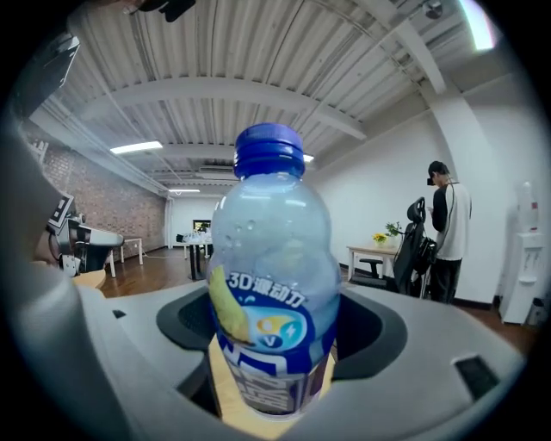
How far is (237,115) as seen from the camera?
1796 millimetres

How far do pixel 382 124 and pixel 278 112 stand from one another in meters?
1.733

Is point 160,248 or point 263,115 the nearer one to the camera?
point 263,115

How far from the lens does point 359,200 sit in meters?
2.216

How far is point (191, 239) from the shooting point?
6.409 ft

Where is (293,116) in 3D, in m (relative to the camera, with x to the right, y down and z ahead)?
(0.284, -1.740, 1.870)

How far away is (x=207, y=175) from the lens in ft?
10.953

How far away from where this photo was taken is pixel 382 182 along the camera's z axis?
68.56 inches

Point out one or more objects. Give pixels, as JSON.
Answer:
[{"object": "bottle", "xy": [270, 283]}]

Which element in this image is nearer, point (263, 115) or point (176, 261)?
point (263, 115)

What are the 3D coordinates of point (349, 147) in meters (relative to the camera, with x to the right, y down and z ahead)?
(1.463, -1.441, 2.235)

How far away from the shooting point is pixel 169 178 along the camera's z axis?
135.44 inches

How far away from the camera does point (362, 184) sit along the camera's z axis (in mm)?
2111

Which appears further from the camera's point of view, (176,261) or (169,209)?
(169,209)

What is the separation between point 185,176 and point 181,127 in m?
2.124

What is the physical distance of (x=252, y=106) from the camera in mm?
1627

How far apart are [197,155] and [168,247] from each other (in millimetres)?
4295

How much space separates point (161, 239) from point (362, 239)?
6.613 metres
